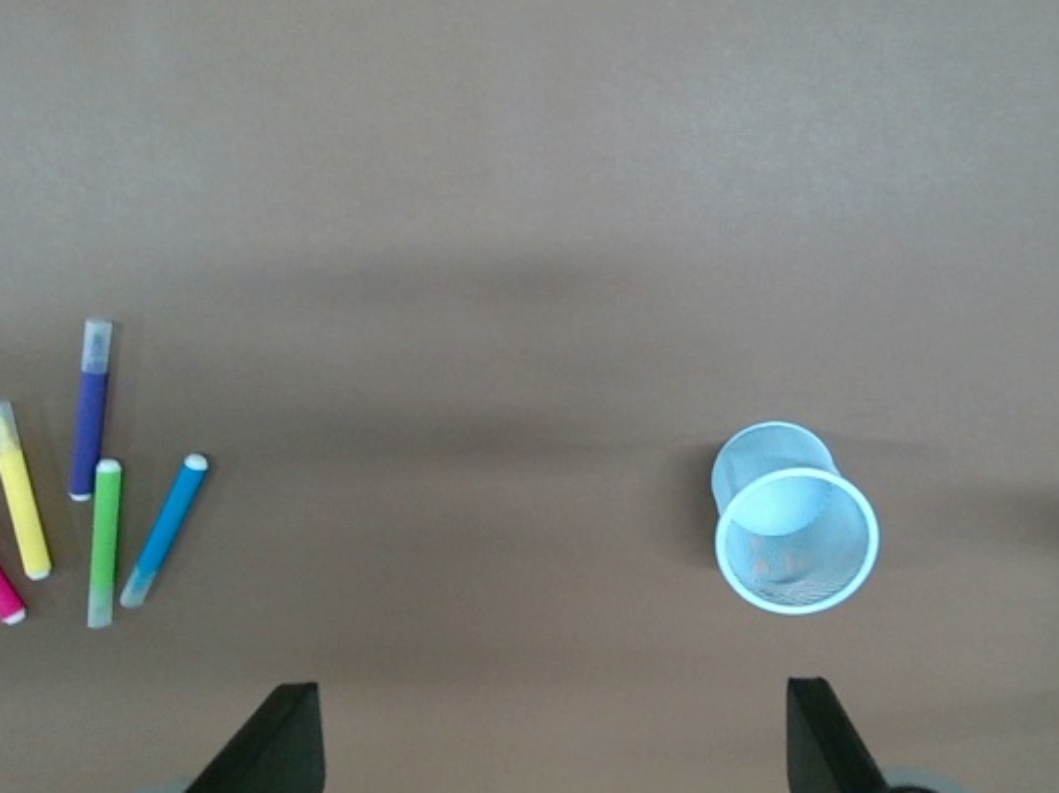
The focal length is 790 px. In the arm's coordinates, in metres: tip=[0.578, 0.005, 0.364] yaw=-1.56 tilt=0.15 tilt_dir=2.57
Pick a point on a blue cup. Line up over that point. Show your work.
Blue cup: at (790, 522)
Spot straight below the gripper: (631, 365)
Offset right in the picture ≈ 0.107 m
Offset up in the picture ≈ -0.106 m
Picture right, in the arm's axes = (cos(yaw), sin(yaw)) = (cos(-1.56), sin(-1.56)) = (0.011, -1.000)
Picture up, in the arm's axes = (-sin(yaw), cos(yaw)) = (1.000, 0.011)
Move = offset right × picture right + offset up × picture up = 0.107 × (0.011, -1.000) + (-0.106) × (1.000, 0.011) = (-0.105, -0.108) m
New position = tip + move = (0.578, 0.005) + (-0.105, -0.108) = (0.473, -0.103) m
Length of the move = √((-0.105)² + (-0.108)²) = 0.151 m
Lined up before moving (within 0.02 m)? 0.151 ≥ 0.02, so no
